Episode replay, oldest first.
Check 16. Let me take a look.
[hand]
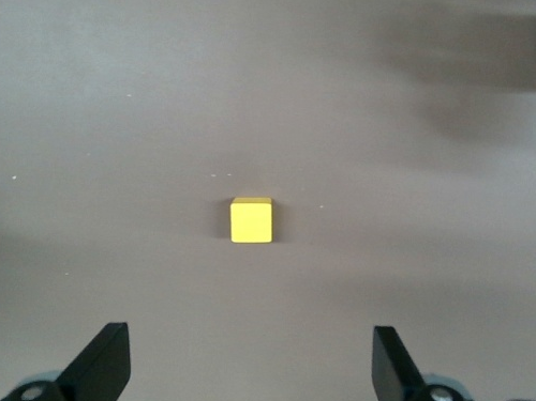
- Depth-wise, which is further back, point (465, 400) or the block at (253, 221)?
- the block at (253, 221)
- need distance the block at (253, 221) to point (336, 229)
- 12.3 centimetres
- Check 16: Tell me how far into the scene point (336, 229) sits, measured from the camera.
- 56.7 centimetres
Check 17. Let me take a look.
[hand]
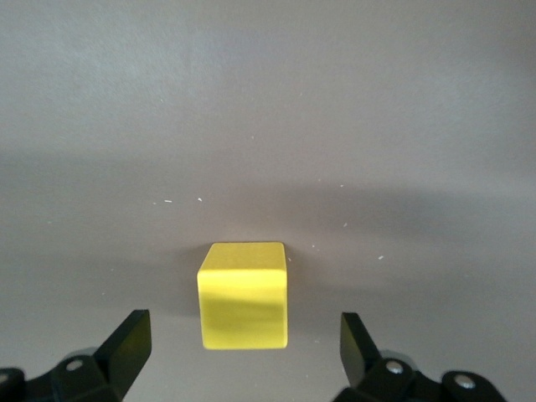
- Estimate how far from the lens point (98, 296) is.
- 23.1 centimetres
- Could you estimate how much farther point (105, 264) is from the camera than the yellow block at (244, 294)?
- 4.9 centimetres
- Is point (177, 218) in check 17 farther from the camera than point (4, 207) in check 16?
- no
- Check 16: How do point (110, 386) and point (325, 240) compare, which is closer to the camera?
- point (110, 386)
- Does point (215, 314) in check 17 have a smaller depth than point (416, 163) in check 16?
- yes
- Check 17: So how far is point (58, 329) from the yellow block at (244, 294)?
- 16.0 centimetres
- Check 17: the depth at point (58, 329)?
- 23.7 centimetres
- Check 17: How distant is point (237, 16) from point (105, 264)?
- 18.4 centimetres
